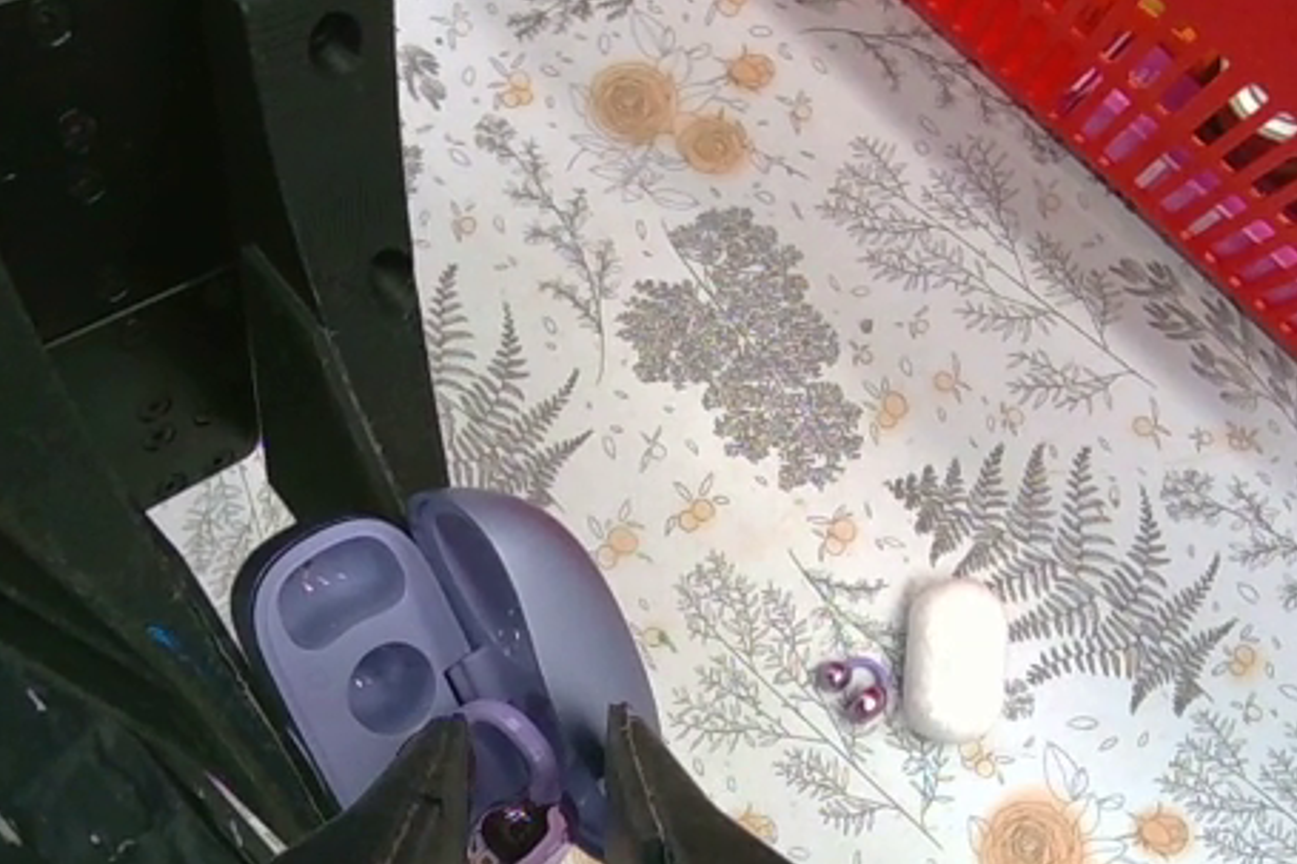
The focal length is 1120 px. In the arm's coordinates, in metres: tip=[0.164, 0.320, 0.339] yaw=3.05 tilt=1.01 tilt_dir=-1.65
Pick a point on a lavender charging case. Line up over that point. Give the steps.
Lavender charging case: at (377, 628)
Going straight down, the gripper lands at: (536, 741)
Gap right in the image ≈ -0.022 m
Gap up in the image ≈ 0.015 m
Image right, in the arm's axes = (cos(yaw), sin(yaw)) = (cos(3.05), sin(3.05)) = (-0.996, 0.091)
Image up, in the arm's axes = (-sin(yaw), cos(yaw)) = (-0.091, -0.996)
Move = gap right * image right + gap up * image up = -0.022 * (-0.996, 0.091) + 0.015 * (-0.091, -0.996) = (0.021, -0.017) m
Goal = tip + move = (0.164, 0.320) + (0.021, -0.017) = (0.185, 0.303) m
Distance to move = sqrt(0.021^2 + (-0.017)^2) = 0.027 m
Lined up to begin with (within 0.02 m)? 0.027 >= 0.02, so no
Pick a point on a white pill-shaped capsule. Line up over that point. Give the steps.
White pill-shaped capsule: at (959, 620)
Going straight down, the gripper lands at: (536, 741)
Gap right in the image ≈ 0.160 m
Gap up in the image ≈ 0.051 m
Image right, in the arm's axes = (cos(yaw), sin(yaw)) = (cos(3.05), sin(3.05)) = (-0.996, 0.091)
Image up, in the arm's axes = (-sin(yaw), cos(yaw)) = (-0.091, -0.996)
Move = gap right * image right + gap up * image up = 0.160 * (-0.996, 0.091) + 0.051 * (-0.091, -0.996) = (-0.164, -0.036) m
Goal = tip + move = (0.164, 0.320) + (-0.164, -0.036) = (0.000, 0.284) m
Distance to move = sqrt((-0.164)^2 + (-0.036)^2) = 0.168 m
Lined up to begin with (within 0.02 m)? 0.168 >= 0.02, so no
